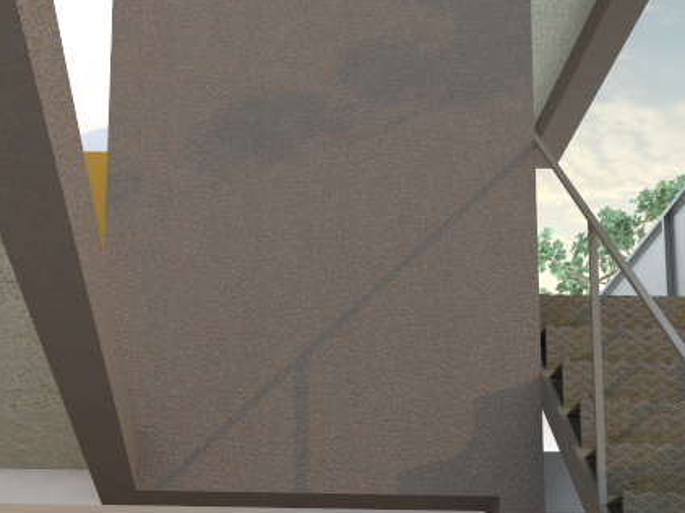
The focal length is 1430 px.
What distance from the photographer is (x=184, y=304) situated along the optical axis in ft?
18.9

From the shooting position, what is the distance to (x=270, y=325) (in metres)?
5.76

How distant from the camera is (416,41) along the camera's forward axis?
246 inches

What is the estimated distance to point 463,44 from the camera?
20.6ft

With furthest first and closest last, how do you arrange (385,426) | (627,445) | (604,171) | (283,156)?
1. (604,171)
2. (283,156)
3. (385,426)
4. (627,445)

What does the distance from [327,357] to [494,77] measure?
140 cm

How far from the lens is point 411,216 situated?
235 inches

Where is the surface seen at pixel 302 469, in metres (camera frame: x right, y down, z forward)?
(-0.15, 0.82, 5.56)

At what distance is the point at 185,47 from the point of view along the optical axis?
20.2 feet

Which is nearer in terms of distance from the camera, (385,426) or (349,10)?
(385,426)

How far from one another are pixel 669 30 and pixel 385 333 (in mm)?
14987

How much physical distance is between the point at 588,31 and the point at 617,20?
293 mm

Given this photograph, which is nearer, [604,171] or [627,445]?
[627,445]

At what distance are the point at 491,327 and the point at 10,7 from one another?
12.7 ft

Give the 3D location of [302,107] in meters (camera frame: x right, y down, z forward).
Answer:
(-0.17, -0.60, 6.11)

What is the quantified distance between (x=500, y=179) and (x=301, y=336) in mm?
1057

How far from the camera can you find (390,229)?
5949 mm

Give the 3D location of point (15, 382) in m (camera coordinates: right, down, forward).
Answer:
(-1.06, 0.40, 4.57)

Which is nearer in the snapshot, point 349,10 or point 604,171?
point 349,10

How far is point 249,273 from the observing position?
19.1 ft

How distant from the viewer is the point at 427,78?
6.20 metres

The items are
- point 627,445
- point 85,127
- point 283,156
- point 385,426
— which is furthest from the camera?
point 85,127

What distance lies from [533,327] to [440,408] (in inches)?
19.8
